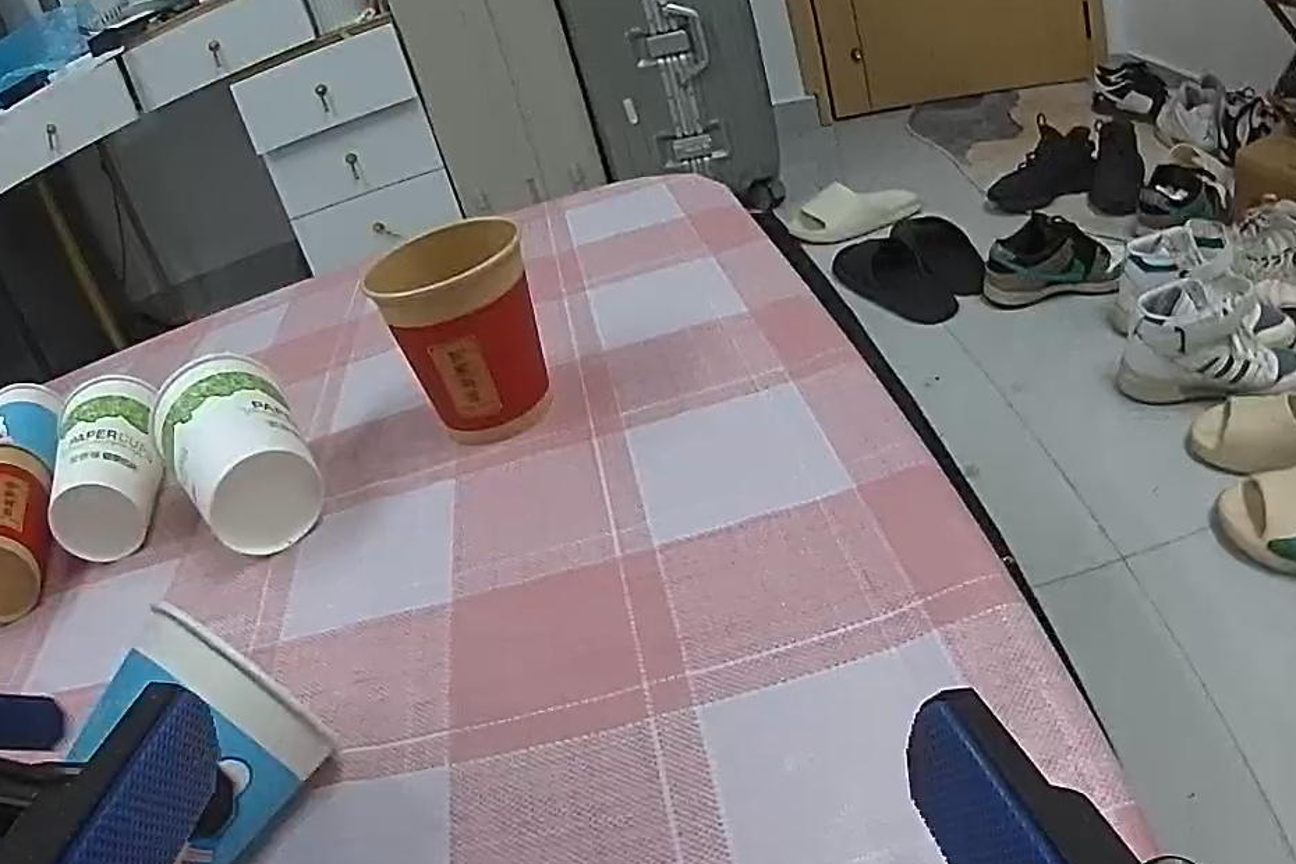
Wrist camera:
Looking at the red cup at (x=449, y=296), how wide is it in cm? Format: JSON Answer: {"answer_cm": 5.9}
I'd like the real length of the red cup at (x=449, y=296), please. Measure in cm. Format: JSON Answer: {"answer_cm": 10.3}
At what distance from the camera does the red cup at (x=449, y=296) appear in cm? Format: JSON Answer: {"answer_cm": 33.7}
